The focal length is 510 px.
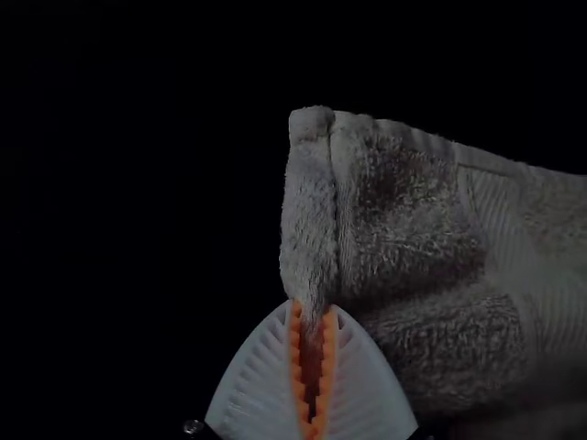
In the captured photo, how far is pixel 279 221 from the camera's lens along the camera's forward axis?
0.671 feet
